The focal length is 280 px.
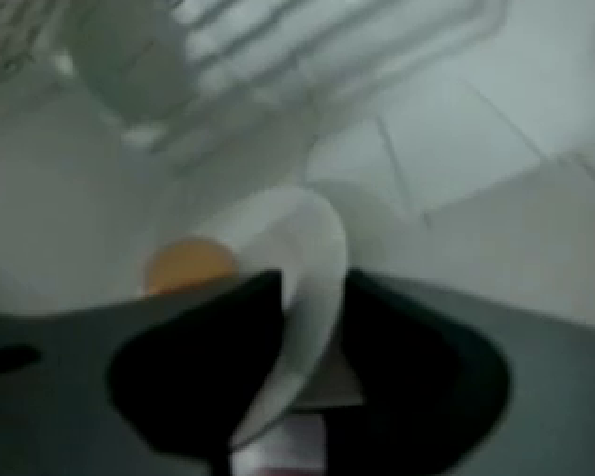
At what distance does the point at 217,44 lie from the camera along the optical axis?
0.181 metres

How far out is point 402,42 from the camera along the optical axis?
0.169m

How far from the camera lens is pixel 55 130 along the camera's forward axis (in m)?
0.188

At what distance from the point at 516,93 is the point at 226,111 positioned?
0.221 meters

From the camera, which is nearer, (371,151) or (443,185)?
(443,185)

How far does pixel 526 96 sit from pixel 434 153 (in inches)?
2.35

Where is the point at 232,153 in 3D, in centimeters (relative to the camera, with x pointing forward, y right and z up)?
(25.9, -6.3, 7.8)

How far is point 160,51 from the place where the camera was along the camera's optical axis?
7.32 inches

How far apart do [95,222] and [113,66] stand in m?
0.139

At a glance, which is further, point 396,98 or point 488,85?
point 396,98

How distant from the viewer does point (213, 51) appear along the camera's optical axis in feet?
0.610

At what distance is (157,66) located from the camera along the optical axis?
197mm

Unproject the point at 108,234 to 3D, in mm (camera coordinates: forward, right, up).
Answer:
(224, -160, -6)

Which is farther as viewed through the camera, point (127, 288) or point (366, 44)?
point (127, 288)

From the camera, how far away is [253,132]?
24.5 cm

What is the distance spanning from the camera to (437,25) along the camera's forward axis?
155 millimetres

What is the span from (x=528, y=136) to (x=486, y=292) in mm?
75

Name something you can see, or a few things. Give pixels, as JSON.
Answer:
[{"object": "plate", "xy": [289, 264]}, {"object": "egg", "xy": [191, 264]}]
